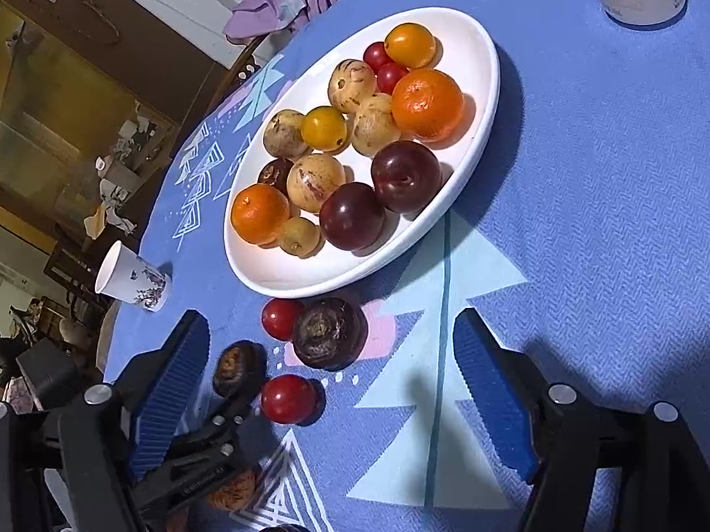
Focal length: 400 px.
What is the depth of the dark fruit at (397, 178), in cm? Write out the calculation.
Physical span ≈ 3.7 cm
Endpoints: (373, 184), (440, 168)
Span in pixels = sqrt((440 - 373)^2 + (184 - 168)^2) = 69 px
Distance from the camera = focal length * physical span / span in pixels = 400 * 3.7 / 69 = 21.4 cm
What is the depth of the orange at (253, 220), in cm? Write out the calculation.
Physical span ≈ 4.6 cm
Endpoints: (243, 239), (273, 188)
Span in pixels = sqrt((273 - 243)^2 + (239 - 188)^2) = 59 px
Distance from the camera = focal length * physical span / span in pixels = 400 * 4.6 / 59 = 31.2 cm
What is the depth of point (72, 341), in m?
2.866
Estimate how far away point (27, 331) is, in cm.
263.3
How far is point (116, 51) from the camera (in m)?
1.118
